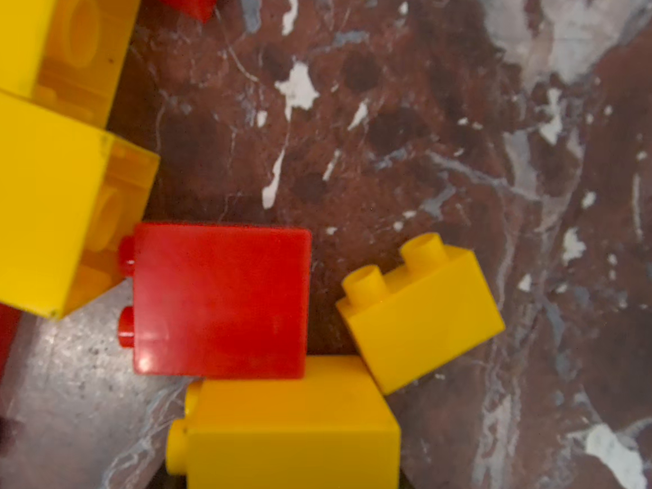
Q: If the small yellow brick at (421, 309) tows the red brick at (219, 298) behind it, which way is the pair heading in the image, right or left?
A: Right
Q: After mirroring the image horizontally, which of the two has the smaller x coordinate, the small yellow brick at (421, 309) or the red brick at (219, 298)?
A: The small yellow brick
